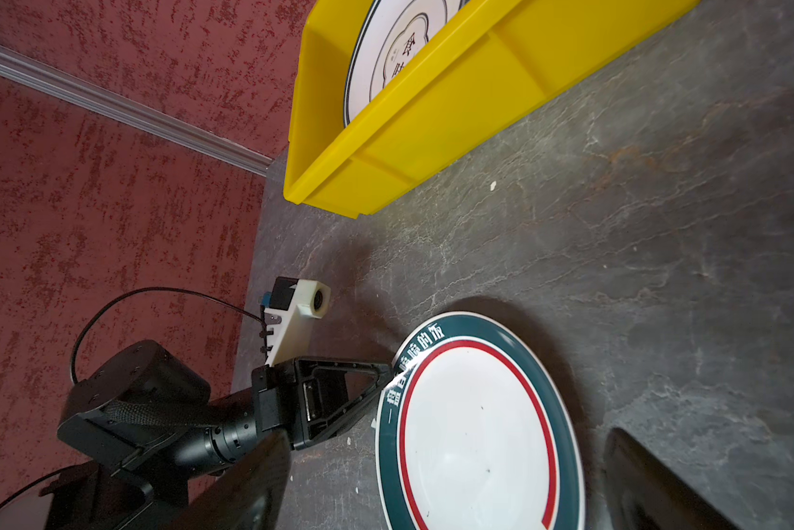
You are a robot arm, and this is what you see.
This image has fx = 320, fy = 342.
Sliding the yellow plastic bin at (524, 42) straight sideways out of the frame, which way is the longer trip, right or left?
left
Which edge of the photo, right or left, is the yellow plastic bin at (524, 42) farther from?
left
